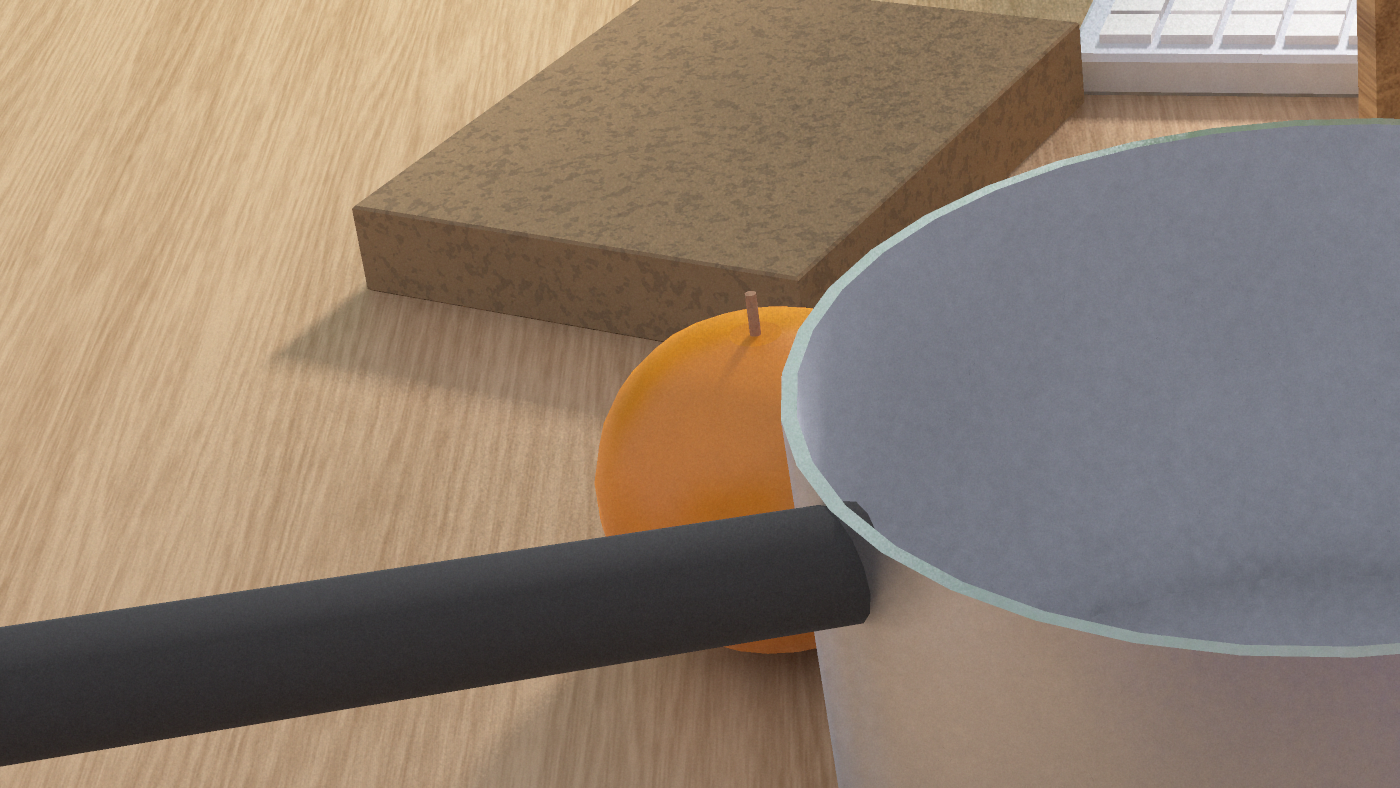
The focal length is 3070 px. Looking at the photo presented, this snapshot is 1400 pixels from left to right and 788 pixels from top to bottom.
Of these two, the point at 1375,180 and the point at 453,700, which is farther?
the point at 453,700

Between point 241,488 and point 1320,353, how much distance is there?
0.289m

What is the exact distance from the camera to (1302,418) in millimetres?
680

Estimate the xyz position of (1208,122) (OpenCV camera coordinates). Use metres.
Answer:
(0.153, -0.082, 0.924)

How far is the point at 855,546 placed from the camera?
531 millimetres

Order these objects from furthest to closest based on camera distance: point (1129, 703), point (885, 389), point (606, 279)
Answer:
point (606, 279) → point (885, 389) → point (1129, 703)

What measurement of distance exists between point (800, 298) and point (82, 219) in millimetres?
270

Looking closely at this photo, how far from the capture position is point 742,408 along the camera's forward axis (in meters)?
0.664

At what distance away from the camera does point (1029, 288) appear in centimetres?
65.2

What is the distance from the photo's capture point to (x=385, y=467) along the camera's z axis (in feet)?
2.632

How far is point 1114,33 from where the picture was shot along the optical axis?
3.113 feet

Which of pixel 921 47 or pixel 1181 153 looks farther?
pixel 921 47

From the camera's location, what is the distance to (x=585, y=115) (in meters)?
0.917

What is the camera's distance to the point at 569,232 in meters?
0.848

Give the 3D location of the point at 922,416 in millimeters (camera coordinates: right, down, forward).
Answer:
(47, 5, 642)

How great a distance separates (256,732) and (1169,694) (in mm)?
277

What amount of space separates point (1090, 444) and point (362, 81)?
42.7 centimetres

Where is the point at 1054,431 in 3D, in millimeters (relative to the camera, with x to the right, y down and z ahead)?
(77, 8, 669)

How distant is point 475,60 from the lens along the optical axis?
3.405 ft

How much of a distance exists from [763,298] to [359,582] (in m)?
0.326

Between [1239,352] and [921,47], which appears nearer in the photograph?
[1239,352]

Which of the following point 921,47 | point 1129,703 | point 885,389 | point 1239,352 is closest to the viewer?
point 1129,703

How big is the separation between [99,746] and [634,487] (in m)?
0.206
